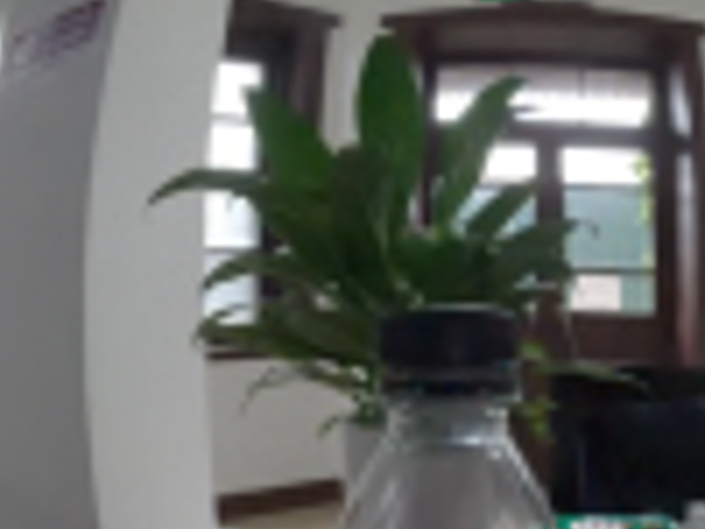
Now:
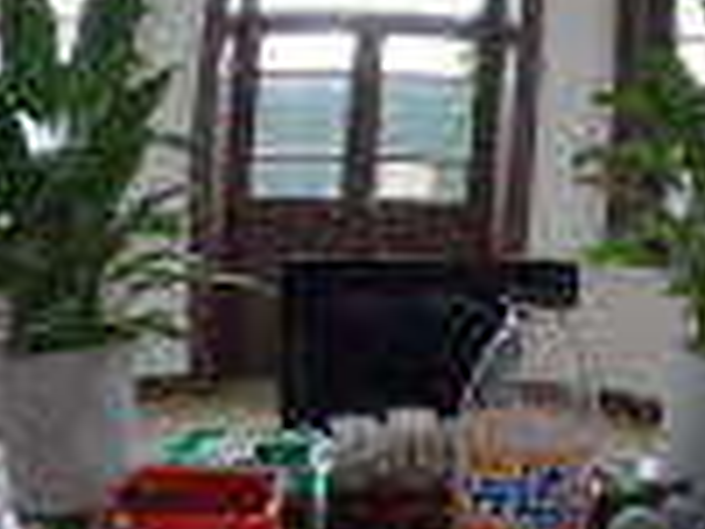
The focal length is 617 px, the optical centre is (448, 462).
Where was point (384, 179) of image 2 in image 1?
[575, 293]
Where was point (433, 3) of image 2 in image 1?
[602, 112]
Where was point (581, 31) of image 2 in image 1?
out of view
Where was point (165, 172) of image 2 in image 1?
hidden
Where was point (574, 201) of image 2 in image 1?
out of view
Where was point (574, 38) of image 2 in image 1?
out of view
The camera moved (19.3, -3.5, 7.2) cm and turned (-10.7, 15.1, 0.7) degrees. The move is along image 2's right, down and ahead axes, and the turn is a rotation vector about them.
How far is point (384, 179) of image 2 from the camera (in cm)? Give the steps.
In image 1: (575, 293)
Lens distortion: too large to triangulate
Depth ≈ 345.5 cm
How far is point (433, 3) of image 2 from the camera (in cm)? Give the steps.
In image 1: (602, 112)
Lens distortion: too large to triangulate
Depth ≈ 303.3 cm
